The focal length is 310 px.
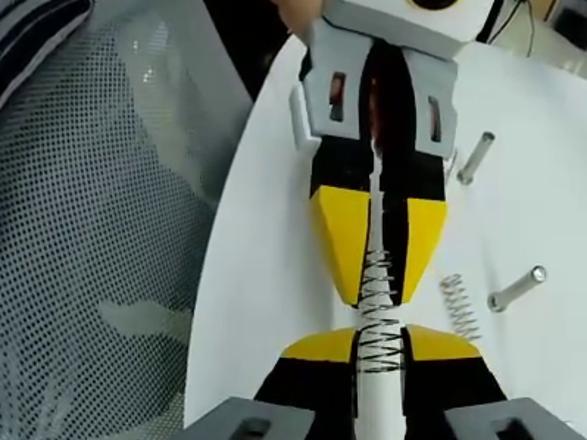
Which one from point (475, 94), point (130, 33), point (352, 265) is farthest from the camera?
point (475, 94)

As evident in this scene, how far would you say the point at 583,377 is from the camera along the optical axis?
142 mm

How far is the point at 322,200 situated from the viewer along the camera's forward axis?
12.0cm

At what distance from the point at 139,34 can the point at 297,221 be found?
19.8 centimetres

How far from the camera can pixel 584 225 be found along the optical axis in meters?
0.22

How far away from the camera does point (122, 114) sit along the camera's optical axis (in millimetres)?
196

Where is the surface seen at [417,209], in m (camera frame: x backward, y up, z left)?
(-0.124, 0.004, -0.052)

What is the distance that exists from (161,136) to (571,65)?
389.4 cm

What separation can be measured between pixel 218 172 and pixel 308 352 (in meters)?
0.22

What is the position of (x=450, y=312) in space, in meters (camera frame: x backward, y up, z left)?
(-0.192, -0.068, -0.106)

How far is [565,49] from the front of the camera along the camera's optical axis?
229.0cm

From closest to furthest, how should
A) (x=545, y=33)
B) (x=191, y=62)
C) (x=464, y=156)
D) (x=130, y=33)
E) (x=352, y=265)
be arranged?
(x=352, y=265), (x=130, y=33), (x=191, y=62), (x=464, y=156), (x=545, y=33)

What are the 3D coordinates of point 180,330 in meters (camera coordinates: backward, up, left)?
(-0.225, -0.086, 0.093)

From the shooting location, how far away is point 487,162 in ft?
0.89

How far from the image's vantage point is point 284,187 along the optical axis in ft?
0.84

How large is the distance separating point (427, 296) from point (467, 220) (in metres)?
0.08

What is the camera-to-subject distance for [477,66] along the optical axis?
38.6cm

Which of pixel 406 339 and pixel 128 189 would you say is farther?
pixel 128 189

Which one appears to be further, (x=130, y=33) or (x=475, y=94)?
(x=475, y=94)

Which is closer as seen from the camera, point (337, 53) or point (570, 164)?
point (337, 53)

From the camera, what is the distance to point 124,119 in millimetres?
198

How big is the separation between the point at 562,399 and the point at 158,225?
1.096 ft

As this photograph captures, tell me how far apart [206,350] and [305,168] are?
168 millimetres
